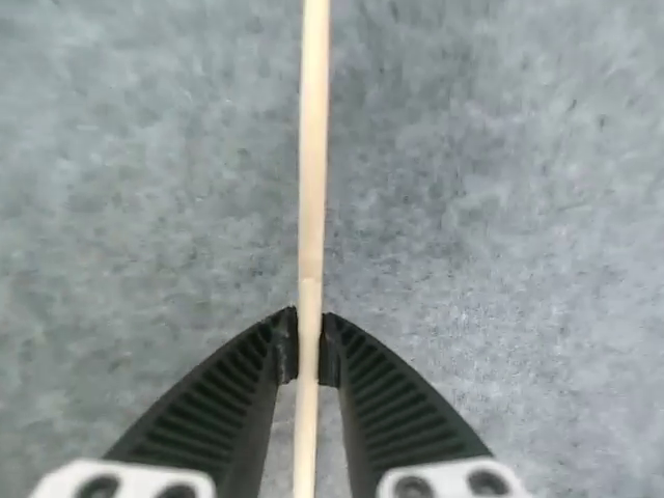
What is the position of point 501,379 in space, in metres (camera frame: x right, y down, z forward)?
(0.068, 0.053, 0.185)

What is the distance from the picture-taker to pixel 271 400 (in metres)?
0.10

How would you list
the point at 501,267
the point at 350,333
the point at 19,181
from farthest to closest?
the point at 501,267
the point at 19,181
the point at 350,333

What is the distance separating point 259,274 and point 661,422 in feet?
0.62

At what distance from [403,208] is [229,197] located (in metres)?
0.06

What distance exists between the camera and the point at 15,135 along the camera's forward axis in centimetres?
14.2

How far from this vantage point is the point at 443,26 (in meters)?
0.16

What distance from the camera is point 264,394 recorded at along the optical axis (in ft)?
0.33

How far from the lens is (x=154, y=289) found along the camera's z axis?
15.5cm

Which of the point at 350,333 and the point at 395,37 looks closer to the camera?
the point at 350,333

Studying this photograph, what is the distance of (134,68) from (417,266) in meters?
0.12

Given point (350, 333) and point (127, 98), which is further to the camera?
point (127, 98)

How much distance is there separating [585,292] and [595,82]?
0.265 ft

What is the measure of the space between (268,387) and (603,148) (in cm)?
16.0

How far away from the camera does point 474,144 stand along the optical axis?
0.17 meters

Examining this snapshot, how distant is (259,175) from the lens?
0.515 ft

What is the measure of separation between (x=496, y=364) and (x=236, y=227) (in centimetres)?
11.3

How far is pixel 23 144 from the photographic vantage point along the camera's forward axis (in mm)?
143

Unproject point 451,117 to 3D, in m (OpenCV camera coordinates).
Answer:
(0.045, -0.045, 0.169)

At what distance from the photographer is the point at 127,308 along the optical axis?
0.504ft

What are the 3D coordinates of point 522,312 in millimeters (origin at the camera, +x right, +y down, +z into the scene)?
(76, 27, 183)

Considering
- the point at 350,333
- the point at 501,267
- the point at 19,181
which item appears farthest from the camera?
the point at 501,267

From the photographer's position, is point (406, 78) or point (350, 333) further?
point (406, 78)
